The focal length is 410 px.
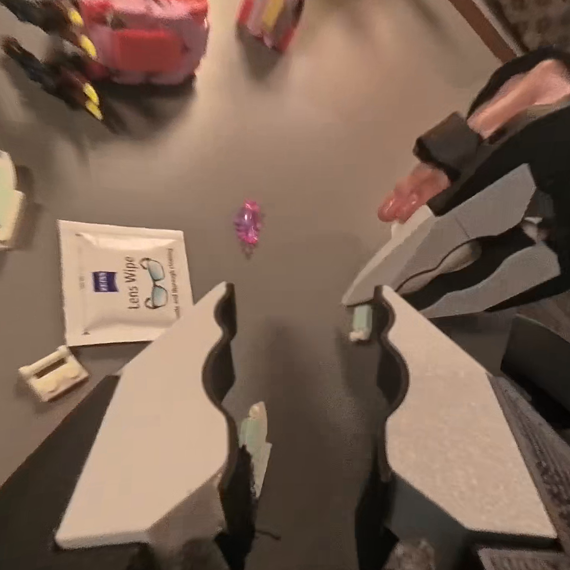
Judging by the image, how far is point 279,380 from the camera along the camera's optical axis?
0.192 meters

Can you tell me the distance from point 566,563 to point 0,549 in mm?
82

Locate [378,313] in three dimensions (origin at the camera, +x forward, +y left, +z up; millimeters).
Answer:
(127, -30, -10)

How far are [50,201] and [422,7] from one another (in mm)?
435

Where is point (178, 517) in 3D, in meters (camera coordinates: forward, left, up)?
(0.062, 0.017, -0.037)

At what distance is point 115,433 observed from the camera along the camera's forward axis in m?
0.078

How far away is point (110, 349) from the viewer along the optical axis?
166mm

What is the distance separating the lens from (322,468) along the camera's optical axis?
18.1 cm

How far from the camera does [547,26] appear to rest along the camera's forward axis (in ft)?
1.672

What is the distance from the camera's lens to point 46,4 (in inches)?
7.14

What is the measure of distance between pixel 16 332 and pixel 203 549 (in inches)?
5.14

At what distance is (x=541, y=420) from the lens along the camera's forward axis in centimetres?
7.7

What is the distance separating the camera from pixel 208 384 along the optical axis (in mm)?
91

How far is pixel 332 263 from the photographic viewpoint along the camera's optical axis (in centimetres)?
24.0

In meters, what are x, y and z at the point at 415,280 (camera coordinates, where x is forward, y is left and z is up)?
(0.218, -0.071, 0.000)
